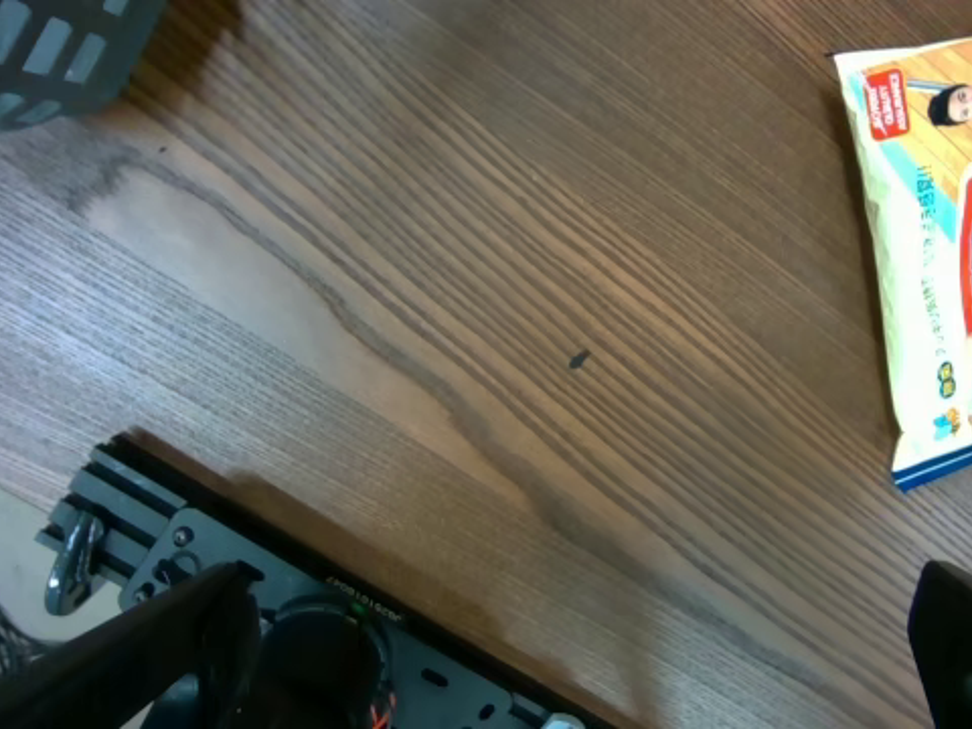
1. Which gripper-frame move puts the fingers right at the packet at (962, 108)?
Right by 16.7 centimetres / up by 4.8 centimetres / forward by 23.7 centimetres.
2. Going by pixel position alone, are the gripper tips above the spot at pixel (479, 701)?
Yes.
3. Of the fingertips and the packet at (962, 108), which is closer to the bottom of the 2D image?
The fingertips.
